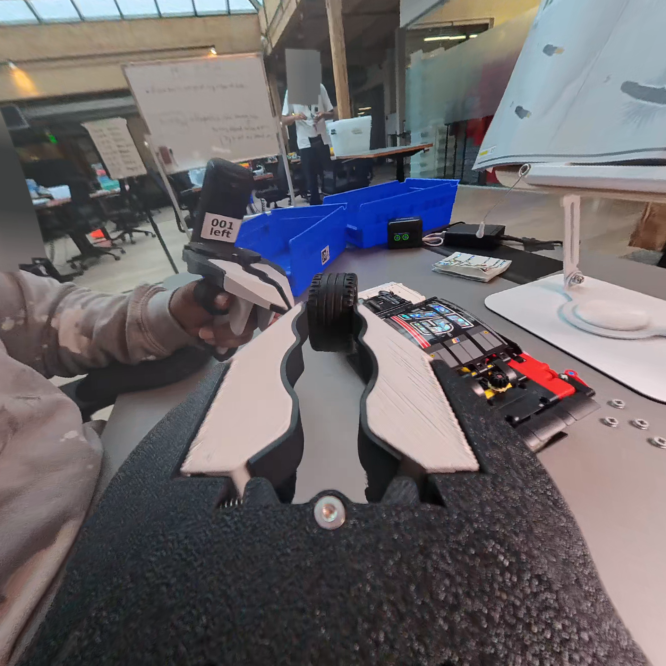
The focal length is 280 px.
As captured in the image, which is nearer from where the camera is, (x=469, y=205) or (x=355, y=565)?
(x=355, y=565)

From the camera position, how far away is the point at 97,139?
5.973 feet

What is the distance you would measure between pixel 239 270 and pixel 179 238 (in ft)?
14.771

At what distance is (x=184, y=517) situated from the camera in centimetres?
5.4

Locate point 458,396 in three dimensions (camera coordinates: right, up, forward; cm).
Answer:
(3.6, -1.9, 8.1)

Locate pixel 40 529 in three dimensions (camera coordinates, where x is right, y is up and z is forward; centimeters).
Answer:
(-20.3, -13.7, 19.4)

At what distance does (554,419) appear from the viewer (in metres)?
0.184

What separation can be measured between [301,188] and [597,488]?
18.182 feet

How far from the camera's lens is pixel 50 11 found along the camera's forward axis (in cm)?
437.3

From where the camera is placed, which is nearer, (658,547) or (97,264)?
(658,547)

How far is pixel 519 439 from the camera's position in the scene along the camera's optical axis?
0.069 metres

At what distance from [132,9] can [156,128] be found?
5.400m

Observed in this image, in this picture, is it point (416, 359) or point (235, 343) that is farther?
point (235, 343)

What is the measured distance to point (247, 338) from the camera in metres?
0.300

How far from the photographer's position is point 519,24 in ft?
10.914

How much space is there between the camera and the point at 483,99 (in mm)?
3999

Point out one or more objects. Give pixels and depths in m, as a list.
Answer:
- black wheel (332, 312): 0.134 m

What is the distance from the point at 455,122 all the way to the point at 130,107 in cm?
558.7
